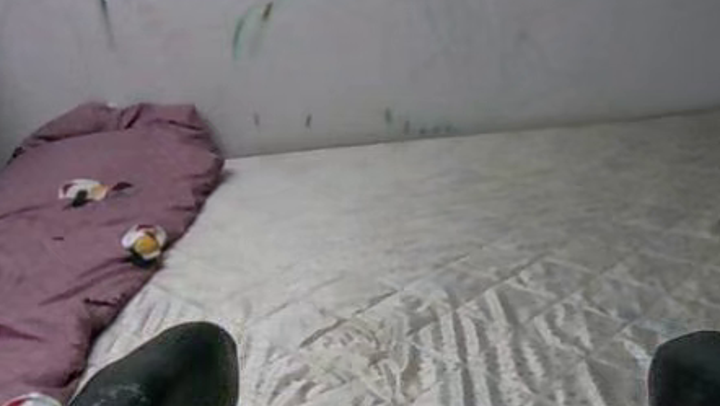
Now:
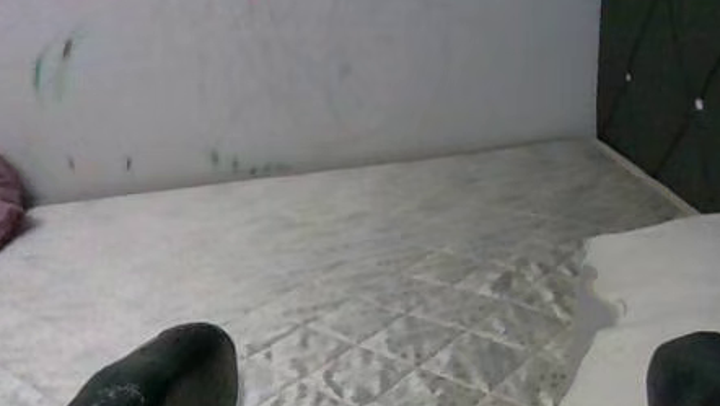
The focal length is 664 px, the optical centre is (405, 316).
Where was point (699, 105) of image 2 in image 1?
out of view
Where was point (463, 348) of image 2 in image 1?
[707, 279]
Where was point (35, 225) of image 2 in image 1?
[232, 174]
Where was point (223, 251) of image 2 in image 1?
[428, 198]
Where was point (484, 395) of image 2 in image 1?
out of view
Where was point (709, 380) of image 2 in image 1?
on the gripper
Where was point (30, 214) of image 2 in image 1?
[225, 165]
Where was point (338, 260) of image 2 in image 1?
[545, 206]
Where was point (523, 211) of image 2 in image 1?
[711, 169]
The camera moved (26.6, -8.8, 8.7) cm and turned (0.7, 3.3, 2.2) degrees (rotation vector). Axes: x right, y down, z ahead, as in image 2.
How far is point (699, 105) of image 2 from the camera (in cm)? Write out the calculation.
In image 1: out of view, so can't triangulate
Depth ≈ 99.6 cm
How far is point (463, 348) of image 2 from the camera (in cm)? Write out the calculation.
In image 1: (707, 279)
Lens distortion: small
With the camera's turn undone = (707, 279) rotated by (-0.7, -3.3, -2.2) degrees = (660, 277)
Disparity in x = 660 − 463 = 197 px
Pixels from centre = 660 − 405 = 255 px
Depth = (focal length × move right − pixels from centre × move ahead) / disparity = (664 × 26.6 − 255 × 8.7) / 197 = (17662.4 − 2218.5) / 197 = 15443.9 / 197 = 78.4 cm
